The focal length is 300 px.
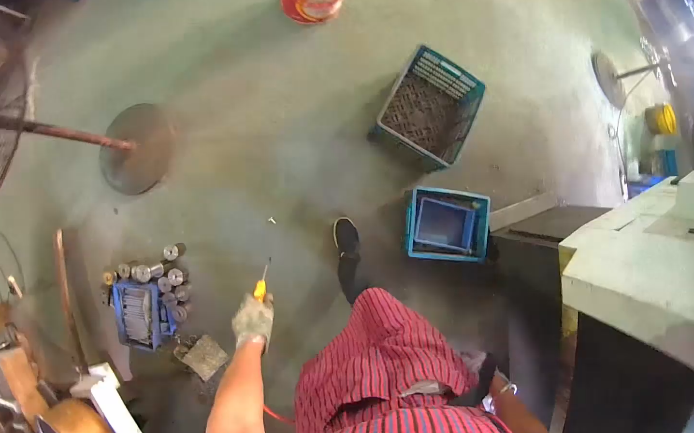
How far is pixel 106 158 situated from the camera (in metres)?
1.056

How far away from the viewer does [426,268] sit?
1159 millimetres

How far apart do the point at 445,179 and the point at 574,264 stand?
0.892m

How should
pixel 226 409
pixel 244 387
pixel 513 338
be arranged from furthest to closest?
pixel 513 338 > pixel 244 387 > pixel 226 409

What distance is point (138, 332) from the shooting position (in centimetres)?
98.8

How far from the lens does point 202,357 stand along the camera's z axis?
43.62 inches

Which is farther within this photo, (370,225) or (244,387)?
(370,225)

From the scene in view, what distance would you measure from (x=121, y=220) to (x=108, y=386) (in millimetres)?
905

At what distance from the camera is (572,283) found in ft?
1.273

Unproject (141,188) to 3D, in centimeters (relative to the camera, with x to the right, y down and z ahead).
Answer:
(-88.9, -15.0, 108.6)

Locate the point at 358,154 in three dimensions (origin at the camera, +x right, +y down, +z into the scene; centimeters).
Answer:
(4.9, -25.6, 122.1)

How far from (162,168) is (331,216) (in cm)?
75.2

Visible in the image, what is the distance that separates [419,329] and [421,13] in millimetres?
1346

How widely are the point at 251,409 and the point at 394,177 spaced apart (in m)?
1.059

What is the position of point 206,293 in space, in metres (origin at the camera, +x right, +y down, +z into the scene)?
(-0.573, 0.306, 1.096)

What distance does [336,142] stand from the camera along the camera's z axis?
120.1cm

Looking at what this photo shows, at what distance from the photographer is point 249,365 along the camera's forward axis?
40.6 cm

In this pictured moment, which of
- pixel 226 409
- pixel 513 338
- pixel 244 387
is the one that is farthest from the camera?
pixel 513 338

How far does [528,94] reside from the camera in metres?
1.284

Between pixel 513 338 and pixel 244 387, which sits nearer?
pixel 244 387

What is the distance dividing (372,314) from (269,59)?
3.440ft

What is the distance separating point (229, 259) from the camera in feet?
3.733
